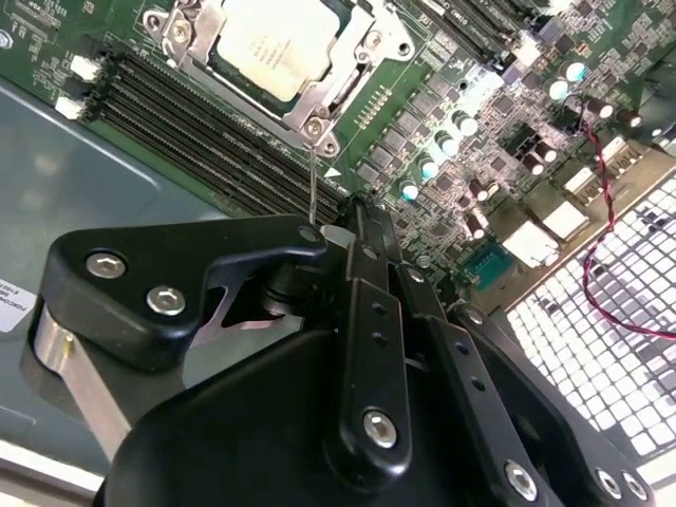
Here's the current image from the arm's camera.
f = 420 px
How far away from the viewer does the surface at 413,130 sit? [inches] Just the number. 7.8
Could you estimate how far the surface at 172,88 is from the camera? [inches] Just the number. 7.6
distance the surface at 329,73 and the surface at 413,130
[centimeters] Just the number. 4.7
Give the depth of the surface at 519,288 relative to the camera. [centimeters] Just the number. 21.4
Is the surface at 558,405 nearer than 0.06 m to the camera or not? no
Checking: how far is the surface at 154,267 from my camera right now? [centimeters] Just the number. 8.0
